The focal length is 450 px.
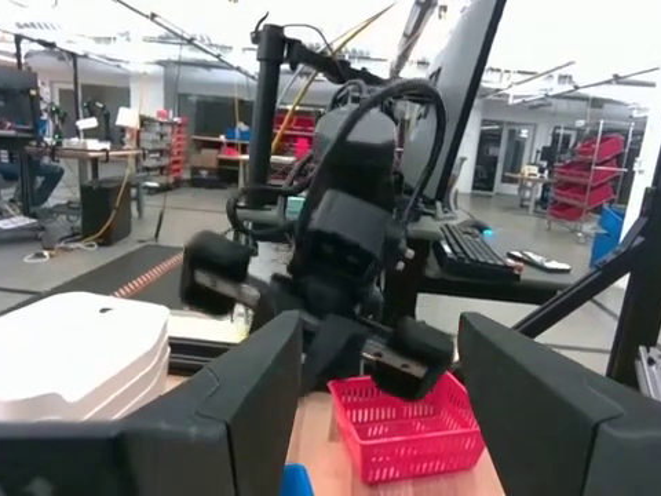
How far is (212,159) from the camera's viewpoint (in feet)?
17.647

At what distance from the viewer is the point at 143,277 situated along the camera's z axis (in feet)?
10.557

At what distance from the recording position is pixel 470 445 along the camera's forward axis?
17.14 inches

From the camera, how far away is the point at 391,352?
287 millimetres

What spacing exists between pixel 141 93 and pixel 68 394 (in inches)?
213.97

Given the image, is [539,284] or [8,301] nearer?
[539,284]

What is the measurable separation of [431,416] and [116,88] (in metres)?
5.513

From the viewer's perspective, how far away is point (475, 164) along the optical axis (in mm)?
4994

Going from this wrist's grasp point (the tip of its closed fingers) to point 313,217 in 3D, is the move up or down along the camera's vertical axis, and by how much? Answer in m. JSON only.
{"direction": "up", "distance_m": 0.039}

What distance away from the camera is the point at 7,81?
12.237ft

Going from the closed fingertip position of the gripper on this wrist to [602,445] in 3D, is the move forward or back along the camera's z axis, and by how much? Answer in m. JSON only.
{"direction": "back", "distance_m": 0.054}

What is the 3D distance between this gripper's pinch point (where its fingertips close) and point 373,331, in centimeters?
18.1

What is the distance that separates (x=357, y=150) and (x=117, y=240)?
4.196m

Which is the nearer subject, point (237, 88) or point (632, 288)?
point (632, 288)

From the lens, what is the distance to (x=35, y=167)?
13.666ft

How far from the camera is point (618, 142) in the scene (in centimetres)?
462.6

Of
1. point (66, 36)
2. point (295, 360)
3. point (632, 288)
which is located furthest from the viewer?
point (66, 36)

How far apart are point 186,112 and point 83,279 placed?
2.755 m

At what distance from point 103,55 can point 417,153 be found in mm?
5067

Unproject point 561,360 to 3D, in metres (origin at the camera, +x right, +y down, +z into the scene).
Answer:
(0.040, 0.020, 0.077)

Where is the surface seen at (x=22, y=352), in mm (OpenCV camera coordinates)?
(-269, 91, 392)

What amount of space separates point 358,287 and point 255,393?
0.224 m

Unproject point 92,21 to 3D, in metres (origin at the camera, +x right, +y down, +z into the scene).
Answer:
(-2.530, -2.415, 4.792)

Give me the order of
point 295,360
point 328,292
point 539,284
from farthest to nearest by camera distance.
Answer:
1. point 539,284
2. point 328,292
3. point 295,360

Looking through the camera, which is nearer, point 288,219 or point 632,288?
point 632,288

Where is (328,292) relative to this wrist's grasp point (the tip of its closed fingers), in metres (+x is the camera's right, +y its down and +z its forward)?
(-0.014, 0.008, 0.175)

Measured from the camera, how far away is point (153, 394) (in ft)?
1.542
